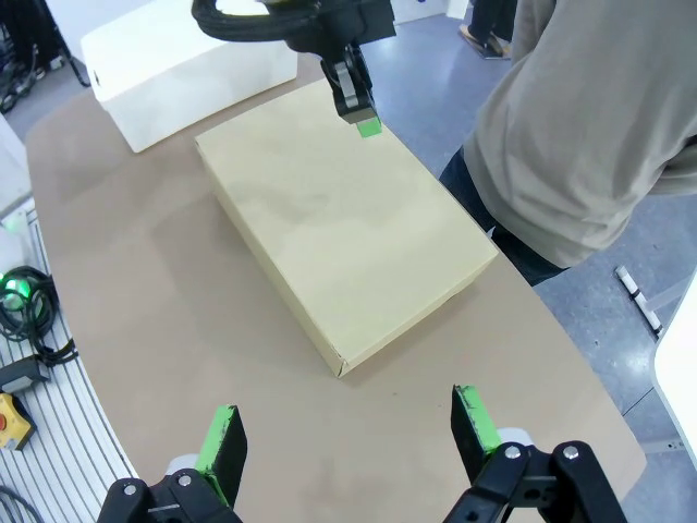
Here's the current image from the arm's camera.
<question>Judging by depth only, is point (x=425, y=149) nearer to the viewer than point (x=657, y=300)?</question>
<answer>no</answer>
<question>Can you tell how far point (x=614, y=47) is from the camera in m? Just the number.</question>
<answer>0.37</answer>
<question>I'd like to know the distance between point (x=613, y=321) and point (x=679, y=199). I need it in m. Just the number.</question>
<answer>1.14</answer>
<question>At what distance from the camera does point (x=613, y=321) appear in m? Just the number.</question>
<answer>1.47</answer>
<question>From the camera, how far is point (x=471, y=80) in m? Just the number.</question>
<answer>2.16</answer>
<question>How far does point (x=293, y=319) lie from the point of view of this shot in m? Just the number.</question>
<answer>0.51</answer>
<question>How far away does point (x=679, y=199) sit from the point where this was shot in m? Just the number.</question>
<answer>1.81</answer>
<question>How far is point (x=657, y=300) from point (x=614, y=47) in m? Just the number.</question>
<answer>1.53</answer>
